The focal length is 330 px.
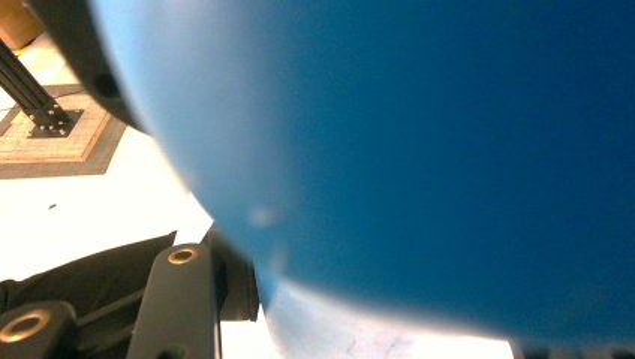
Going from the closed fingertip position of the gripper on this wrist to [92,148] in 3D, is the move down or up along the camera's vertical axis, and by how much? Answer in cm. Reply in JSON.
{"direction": "up", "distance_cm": 13.4}

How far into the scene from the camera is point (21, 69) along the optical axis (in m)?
1.29

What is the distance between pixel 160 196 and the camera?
121.2 centimetres

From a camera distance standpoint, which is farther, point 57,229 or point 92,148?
point 92,148

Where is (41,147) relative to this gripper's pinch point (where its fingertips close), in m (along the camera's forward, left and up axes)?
(1.232, 1.157, 0.139)

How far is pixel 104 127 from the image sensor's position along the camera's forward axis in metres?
1.45

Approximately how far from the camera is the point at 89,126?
4.682 ft

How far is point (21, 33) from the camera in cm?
199.2

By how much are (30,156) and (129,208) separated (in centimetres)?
54.0

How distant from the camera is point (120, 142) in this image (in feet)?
4.58

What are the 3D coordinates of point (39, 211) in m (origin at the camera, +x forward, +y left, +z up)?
(1.163, 0.998, -0.118)

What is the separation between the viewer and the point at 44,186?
4.059 ft

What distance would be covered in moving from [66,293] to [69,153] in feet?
3.97

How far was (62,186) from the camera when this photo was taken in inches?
48.72

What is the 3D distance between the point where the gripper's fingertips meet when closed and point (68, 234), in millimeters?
1322

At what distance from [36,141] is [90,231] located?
590mm

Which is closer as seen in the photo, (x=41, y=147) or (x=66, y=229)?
(x=66, y=229)

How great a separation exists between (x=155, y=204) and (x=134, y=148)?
0.34 metres

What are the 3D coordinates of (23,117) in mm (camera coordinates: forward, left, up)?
(1465, 1331, 280)

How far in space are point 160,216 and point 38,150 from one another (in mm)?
668

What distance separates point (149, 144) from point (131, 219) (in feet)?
1.26

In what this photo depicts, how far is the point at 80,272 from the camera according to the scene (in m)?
0.39

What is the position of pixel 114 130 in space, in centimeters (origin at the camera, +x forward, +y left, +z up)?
(144.0, 90.1, 21.5)
